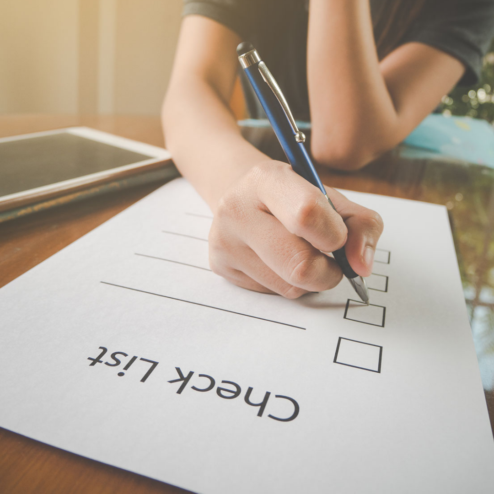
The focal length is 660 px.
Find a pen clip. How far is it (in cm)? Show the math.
Location: (280, 99)
Edge pixels: (260, 61), (303, 141)
Span in the image = √((303 - 260)² + (141 - 61)²) = 91 px
Real span ≈ 4.1 cm
Distance = focal length × real span / span in the image = 660 × 4.1 / 91 = 29.7 cm
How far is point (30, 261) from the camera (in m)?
0.331
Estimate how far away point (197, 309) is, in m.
0.301
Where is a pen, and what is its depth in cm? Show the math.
Location: (290, 139)
Edge pixels: (244, 42), (367, 303)
Span in the image = √((367 - 244)² + (303 - 42)²) = 289 px
Real span ≈ 13.2 cm
Distance = focal length × real span / span in the image = 660 × 13.2 / 289 = 30.1 cm
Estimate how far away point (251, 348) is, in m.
0.277
